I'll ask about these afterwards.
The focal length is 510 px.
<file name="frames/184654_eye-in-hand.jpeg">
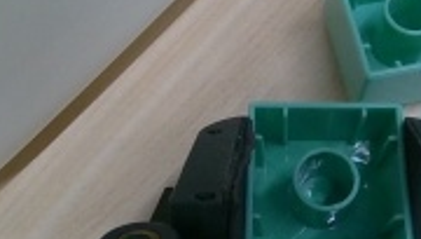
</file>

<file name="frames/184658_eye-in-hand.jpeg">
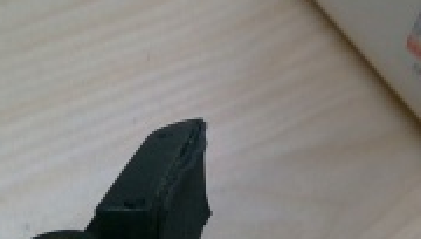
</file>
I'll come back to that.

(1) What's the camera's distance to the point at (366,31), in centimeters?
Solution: 16.9
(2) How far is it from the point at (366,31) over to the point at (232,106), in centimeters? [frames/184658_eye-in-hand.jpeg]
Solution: 5.3
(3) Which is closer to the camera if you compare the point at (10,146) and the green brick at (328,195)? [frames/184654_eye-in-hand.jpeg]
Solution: green brick at (328,195)
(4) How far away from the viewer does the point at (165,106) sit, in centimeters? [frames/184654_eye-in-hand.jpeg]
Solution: 13.2
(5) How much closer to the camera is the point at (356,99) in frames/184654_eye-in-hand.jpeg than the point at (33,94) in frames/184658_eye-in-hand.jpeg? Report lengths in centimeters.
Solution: 7.9
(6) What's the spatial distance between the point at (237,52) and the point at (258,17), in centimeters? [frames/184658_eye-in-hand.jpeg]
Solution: 2.0
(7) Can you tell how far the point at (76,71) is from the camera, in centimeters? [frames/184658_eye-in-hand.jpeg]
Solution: 19.0
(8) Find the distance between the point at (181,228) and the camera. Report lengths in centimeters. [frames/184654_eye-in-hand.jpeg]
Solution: 7.3
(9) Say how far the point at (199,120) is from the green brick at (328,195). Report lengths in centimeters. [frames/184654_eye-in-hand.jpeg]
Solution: 4.5
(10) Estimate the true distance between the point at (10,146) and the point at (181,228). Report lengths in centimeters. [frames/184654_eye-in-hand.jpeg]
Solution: 5.8
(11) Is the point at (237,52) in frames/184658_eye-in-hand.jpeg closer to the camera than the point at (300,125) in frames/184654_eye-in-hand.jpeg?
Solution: no
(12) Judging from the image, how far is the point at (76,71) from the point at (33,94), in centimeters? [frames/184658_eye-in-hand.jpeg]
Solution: 1.6
